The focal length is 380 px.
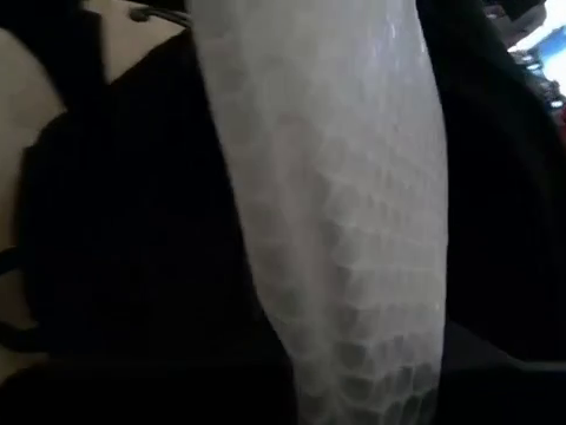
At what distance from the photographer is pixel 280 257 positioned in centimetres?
5.2

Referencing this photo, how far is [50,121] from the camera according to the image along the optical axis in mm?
228

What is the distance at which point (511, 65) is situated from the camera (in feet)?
0.490

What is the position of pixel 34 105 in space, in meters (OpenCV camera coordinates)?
(-0.156, -0.067, 0.247)

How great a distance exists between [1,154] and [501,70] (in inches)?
10.09

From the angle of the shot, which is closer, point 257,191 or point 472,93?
point 257,191

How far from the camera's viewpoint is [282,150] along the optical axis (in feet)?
0.163

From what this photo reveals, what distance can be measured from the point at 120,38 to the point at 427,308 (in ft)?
1.129

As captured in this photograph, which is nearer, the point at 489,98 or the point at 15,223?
the point at 489,98

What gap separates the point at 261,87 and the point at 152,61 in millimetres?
153

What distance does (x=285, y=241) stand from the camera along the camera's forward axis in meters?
0.051

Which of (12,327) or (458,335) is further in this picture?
(12,327)

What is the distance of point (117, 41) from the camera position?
320 mm

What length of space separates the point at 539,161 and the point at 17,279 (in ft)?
0.820

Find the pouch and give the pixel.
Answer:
(335,177)

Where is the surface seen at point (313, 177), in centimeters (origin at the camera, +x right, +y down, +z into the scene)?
(0.4, -0.5, 5.0)

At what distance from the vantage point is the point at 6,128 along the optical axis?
229 mm

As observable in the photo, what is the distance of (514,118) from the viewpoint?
152 mm
